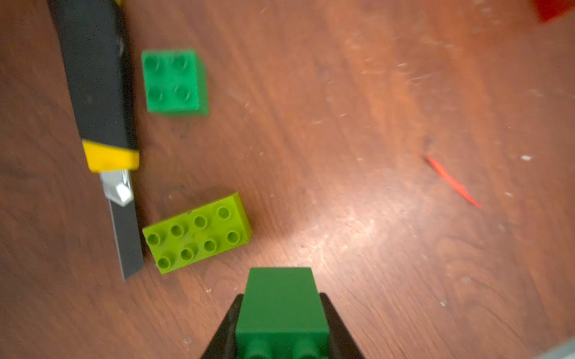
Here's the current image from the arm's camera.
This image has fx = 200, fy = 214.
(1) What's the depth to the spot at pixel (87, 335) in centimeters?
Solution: About 16.5 centimetres
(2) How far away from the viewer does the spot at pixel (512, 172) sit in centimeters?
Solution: About 15.6 centimetres
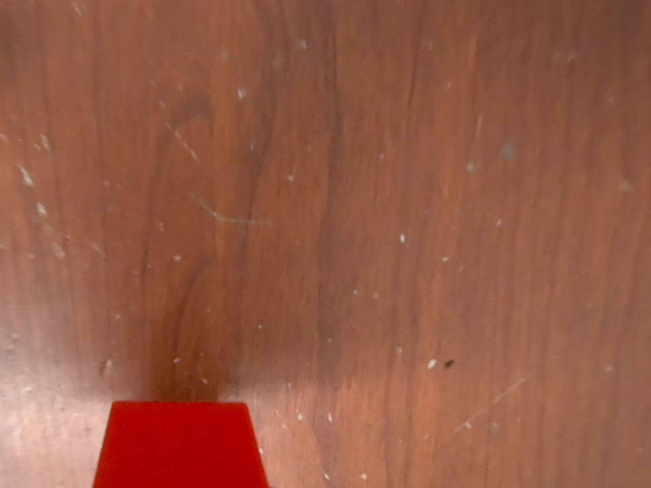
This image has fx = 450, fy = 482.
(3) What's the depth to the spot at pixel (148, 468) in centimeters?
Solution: About 7.9 centimetres
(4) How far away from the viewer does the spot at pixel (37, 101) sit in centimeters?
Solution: About 9.4 centimetres
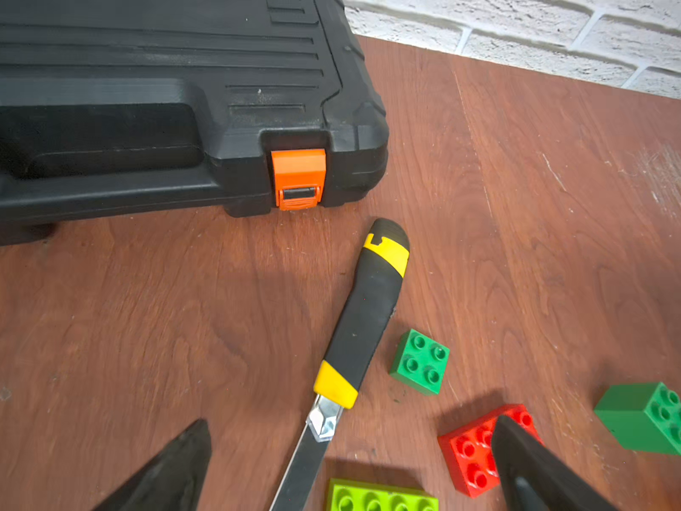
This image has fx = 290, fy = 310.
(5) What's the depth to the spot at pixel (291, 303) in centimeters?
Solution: About 21.8 centimetres
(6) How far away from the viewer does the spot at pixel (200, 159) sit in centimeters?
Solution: About 20.5 centimetres
